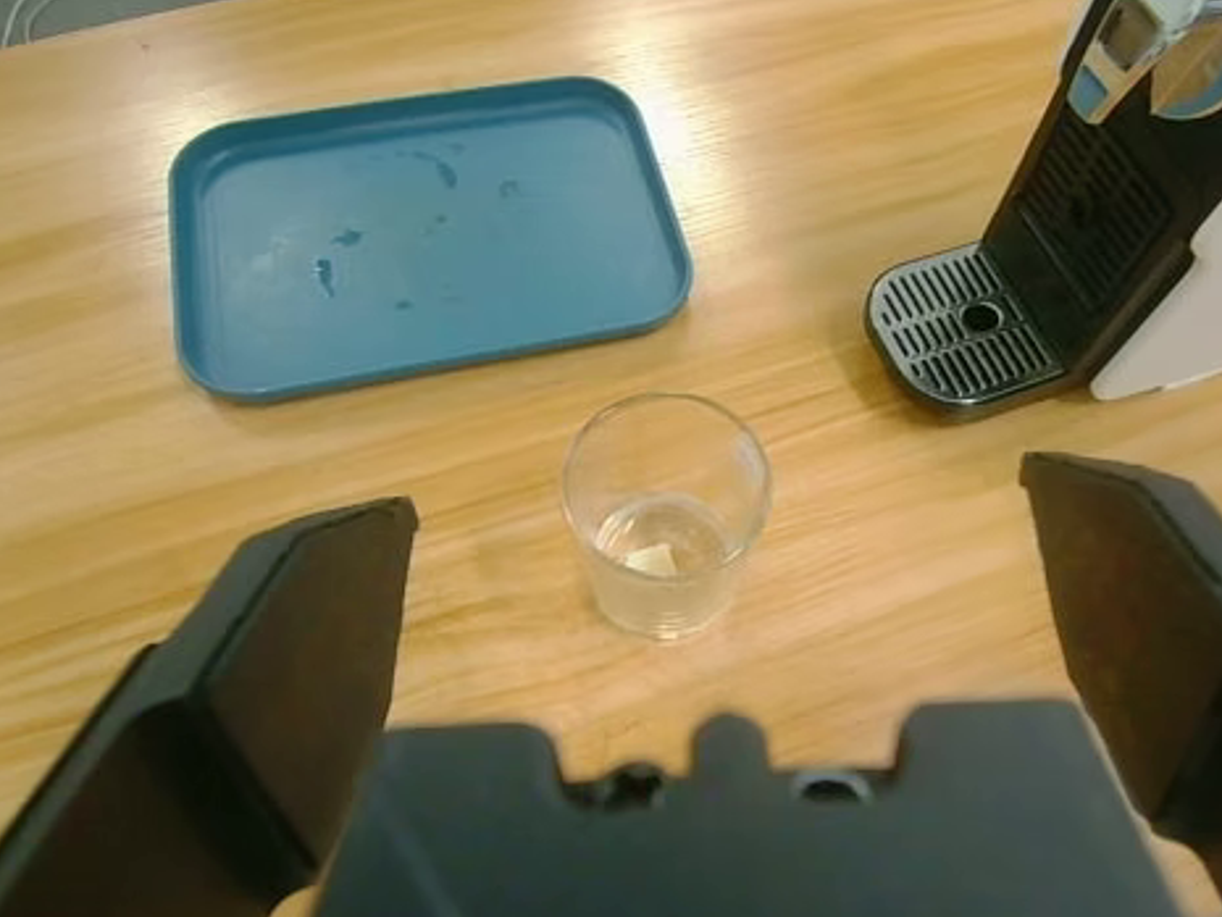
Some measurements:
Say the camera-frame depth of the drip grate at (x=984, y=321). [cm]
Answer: 37.6 cm.
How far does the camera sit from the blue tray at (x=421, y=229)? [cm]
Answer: 39.5 cm.
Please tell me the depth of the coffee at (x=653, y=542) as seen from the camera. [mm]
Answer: 343 mm.
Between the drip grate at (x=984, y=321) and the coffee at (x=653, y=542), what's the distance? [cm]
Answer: 19.3 cm.
